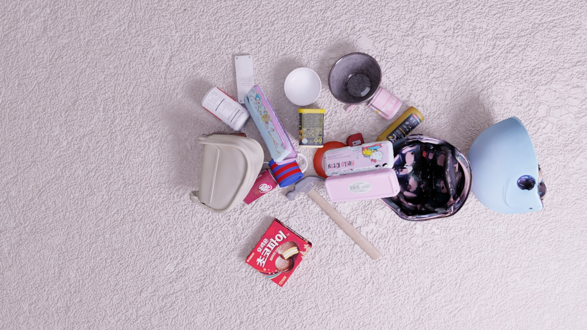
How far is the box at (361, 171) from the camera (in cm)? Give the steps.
Opposite edges: (324, 184), (395, 173)
Actual size: about 19.3 cm
Apparent size = sqrt((395 - 324)^2 + (184 - 173)^2) = 72 px
Focal length: about 420 px
Distance from the camera = focal length * actual size / apparent size = 420 * 19.3 / 72 = 112.6 cm
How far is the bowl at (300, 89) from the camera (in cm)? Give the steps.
Opposite edges: (302, 67), (302, 106)
Actual size: about 10.9 cm
Apparent size = 106 - 67 = 39 px
Distance from the camera = focal length * actual size / apparent size = 420 * 10.9 / 39 = 117.4 cm
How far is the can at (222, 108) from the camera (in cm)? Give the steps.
Opposite edges: (205, 94), (245, 123)
Actual size: about 14.0 cm
Apparent size = sqrt((245 - 205)^2 + (123 - 94)^2) = 49 px
Distance from the camera = focal length * actual size / apparent size = 420 * 14.0 / 49 = 120.0 cm
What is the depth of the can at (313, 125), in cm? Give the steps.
Opposite edges: (311, 108), (311, 147)
Actual size: about 10.6 cm
Apparent size = 147 - 108 = 39 px
Distance from the camera = focal length * actual size / apparent size = 420 * 10.6 / 39 = 114.2 cm
